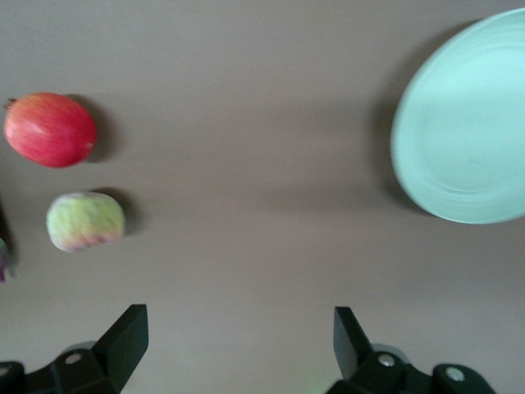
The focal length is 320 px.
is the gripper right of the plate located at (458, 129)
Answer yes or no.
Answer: No
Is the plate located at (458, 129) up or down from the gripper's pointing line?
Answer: up
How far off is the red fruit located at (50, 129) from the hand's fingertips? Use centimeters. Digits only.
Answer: 27.7
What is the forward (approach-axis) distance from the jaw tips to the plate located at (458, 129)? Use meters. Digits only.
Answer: 0.203
